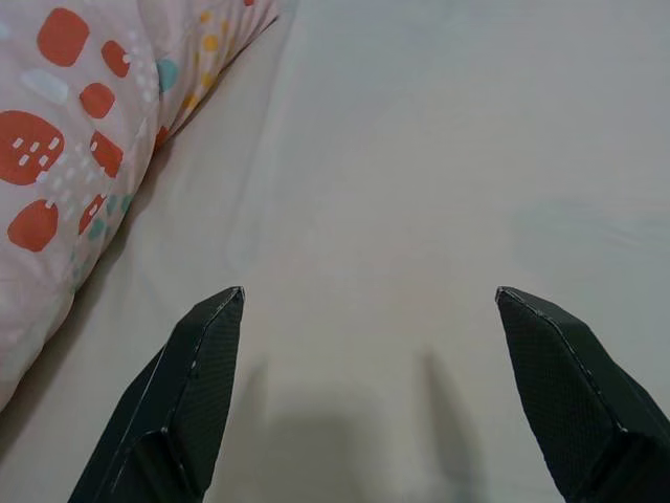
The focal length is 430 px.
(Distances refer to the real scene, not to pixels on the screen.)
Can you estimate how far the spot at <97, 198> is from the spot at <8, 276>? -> Approximately 2.8 in.
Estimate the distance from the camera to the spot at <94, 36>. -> Looks like 11.3 in.
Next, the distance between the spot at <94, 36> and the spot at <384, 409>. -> Just about 11.9 in.
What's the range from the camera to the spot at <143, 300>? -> Somewhere near 9.5 in.
